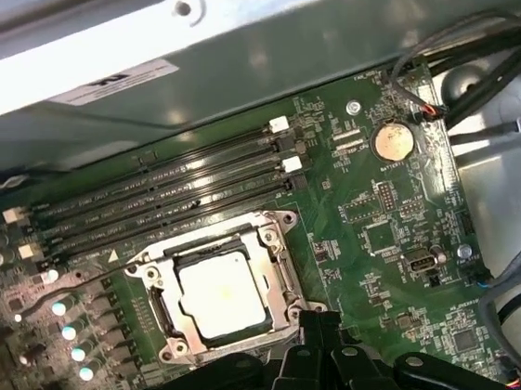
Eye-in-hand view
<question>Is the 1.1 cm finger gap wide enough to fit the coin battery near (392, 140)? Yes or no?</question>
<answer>no</answer>
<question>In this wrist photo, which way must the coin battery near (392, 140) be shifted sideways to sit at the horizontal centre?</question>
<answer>left</answer>
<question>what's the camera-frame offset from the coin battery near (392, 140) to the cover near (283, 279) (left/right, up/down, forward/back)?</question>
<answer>left 5.7 cm / down 7.5 cm / forward 1.0 cm</answer>
